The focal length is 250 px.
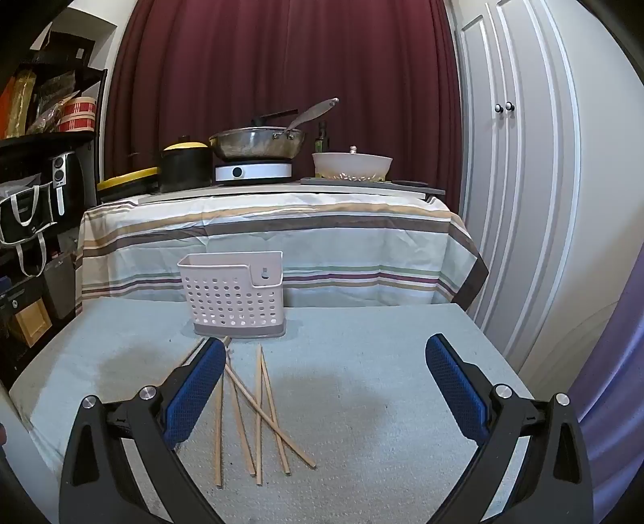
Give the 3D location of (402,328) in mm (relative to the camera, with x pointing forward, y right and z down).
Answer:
(465, 156, 111)

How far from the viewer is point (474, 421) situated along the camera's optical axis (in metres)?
0.06

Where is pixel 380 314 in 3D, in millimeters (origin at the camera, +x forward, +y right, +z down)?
(512, 120, 89)

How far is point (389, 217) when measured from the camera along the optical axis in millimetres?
562

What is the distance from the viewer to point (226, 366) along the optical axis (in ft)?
1.14

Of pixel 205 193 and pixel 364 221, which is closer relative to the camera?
pixel 364 221

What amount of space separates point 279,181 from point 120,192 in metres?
0.60

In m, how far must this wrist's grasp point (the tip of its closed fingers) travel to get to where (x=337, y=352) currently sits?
0.29

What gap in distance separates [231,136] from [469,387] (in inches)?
28.81

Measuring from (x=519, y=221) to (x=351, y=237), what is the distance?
61.9 cm

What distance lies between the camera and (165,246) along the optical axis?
57.8 cm

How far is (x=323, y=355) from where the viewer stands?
15.50 inches

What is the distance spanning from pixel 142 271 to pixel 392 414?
29.53 inches

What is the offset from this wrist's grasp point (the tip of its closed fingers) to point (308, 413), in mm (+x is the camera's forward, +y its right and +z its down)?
(157, -22, 148)

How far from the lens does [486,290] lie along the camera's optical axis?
84.9cm

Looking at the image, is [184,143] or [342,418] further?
[184,143]

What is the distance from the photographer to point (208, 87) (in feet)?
2.70

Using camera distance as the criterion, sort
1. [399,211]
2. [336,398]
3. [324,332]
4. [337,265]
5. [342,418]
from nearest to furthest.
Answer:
1. [342,418]
2. [336,398]
3. [324,332]
4. [399,211]
5. [337,265]

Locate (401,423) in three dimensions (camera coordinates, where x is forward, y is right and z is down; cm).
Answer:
(26.6, 10.0, 19.6)

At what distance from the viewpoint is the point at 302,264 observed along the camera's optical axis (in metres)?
0.60

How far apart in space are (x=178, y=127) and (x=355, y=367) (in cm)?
122.1

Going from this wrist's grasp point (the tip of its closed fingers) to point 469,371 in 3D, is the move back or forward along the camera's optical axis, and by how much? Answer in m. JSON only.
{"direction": "back", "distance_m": 0.052}

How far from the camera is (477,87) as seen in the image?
2.290ft

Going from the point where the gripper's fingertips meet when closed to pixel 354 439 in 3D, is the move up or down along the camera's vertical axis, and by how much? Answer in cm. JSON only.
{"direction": "down", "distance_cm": 16.6}

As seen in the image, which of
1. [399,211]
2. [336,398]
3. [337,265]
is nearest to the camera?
[336,398]

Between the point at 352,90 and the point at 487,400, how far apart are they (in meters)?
1.17

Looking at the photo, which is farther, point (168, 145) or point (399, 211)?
point (168, 145)
